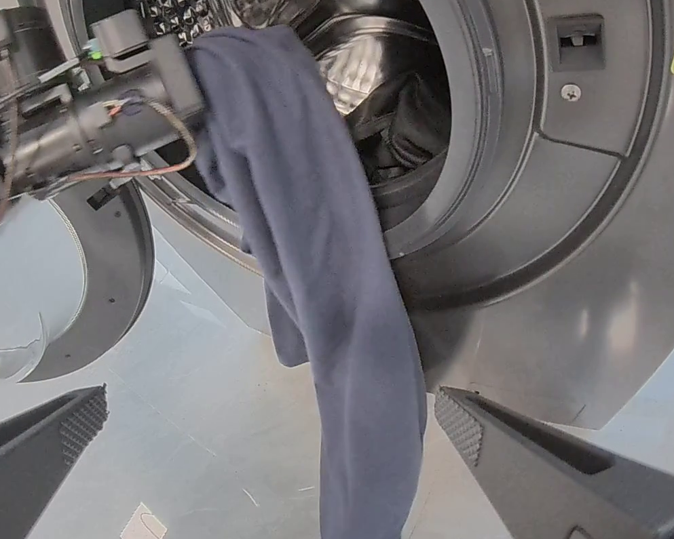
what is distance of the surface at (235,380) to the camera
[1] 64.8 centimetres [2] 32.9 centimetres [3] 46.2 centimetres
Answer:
[1] 64.8 centimetres
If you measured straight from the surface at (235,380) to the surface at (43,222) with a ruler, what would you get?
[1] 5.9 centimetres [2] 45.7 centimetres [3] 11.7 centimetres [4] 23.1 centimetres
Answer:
[2] 45.7 centimetres
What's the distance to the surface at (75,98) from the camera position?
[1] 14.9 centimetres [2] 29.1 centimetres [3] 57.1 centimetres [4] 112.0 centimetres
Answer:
[1] 14.9 centimetres
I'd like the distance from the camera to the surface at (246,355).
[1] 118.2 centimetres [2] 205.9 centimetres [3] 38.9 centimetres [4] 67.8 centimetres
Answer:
[4] 67.8 centimetres
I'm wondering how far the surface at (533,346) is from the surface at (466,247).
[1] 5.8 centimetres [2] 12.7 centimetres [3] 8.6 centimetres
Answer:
[2] 12.7 centimetres
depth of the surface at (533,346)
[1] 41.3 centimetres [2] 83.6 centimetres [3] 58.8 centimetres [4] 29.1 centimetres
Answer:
[4] 29.1 centimetres
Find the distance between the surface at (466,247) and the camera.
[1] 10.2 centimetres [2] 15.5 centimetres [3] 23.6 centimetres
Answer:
[3] 23.6 centimetres
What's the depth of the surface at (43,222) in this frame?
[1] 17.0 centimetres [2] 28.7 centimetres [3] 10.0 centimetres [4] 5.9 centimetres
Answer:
[2] 28.7 centimetres
